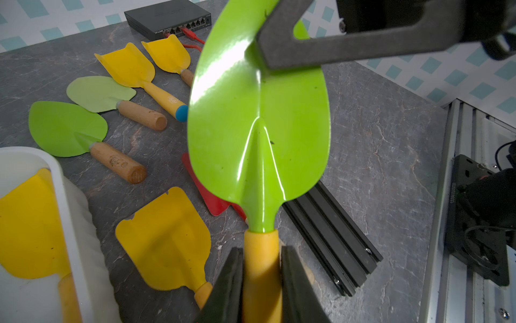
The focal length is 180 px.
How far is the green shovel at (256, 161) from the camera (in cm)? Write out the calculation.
True size ≈ 6.7 cm
Edges: (191, 161), (326, 161)
Size in the image = 326 - 191 = 135 px
Distance from the camera = focal length × true size / size in the image = 180 × 6.7 / 135 = 8.9 cm
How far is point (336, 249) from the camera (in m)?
0.204
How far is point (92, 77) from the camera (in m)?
0.304
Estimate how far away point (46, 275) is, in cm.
16.8
